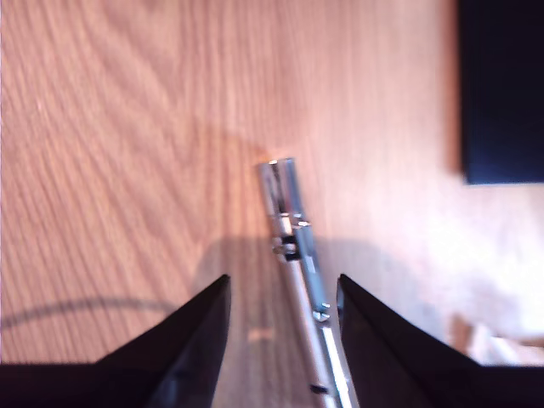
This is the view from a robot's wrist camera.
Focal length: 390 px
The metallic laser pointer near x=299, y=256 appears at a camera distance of 15.1 cm.
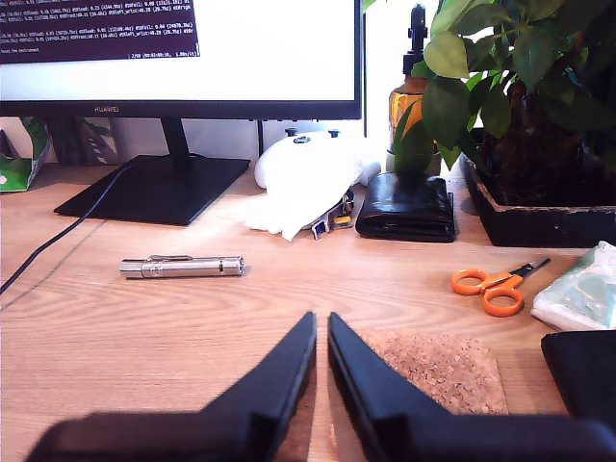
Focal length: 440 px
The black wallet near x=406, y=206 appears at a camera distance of 43.5 cm.
